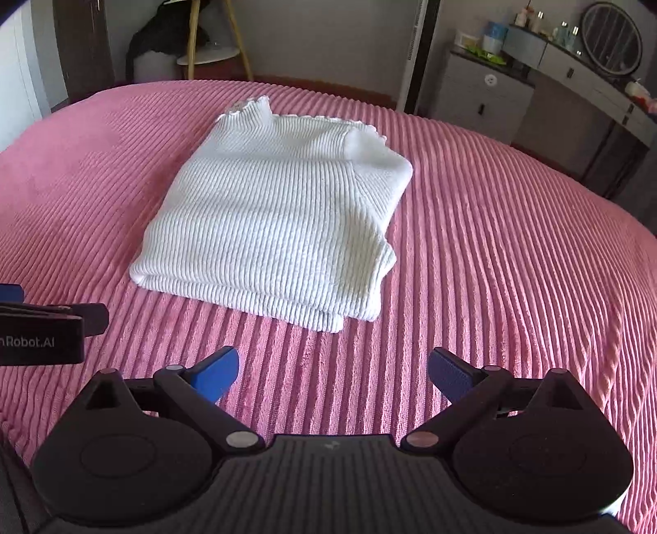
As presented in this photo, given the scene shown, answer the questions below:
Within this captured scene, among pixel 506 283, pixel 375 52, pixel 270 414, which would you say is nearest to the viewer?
pixel 270 414

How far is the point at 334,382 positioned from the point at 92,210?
0.315m

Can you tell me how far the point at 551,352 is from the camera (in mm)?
215

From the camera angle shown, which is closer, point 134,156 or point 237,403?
point 237,403

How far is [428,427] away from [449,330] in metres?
0.175

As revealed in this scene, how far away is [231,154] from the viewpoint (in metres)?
0.310

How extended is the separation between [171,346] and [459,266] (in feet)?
0.809

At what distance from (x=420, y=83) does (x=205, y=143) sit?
4.433ft

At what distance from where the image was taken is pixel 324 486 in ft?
0.143

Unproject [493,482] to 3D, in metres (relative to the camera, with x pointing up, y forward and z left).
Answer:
(-0.036, 0.040, -0.029)

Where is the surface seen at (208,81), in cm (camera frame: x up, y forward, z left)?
(38.3, 46.9, 24.0)

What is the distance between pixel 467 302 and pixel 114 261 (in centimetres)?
31.3

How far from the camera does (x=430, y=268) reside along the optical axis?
0.259m

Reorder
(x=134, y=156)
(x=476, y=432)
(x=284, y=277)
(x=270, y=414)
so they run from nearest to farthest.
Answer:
1. (x=476, y=432)
2. (x=270, y=414)
3. (x=284, y=277)
4. (x=134, y=156)

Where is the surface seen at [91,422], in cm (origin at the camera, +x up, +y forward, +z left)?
(-3.3, 4.8, 5.6)

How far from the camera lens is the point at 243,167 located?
285 mm

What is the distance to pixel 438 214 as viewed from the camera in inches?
11.98

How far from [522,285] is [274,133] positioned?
1.086 ft

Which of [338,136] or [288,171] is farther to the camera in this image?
[338,136]

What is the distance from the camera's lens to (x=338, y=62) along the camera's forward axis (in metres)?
1.496

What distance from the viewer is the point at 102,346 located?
17.9 cm

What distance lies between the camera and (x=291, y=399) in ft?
0.604

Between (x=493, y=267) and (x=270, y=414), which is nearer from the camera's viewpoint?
(x=270, y=414)
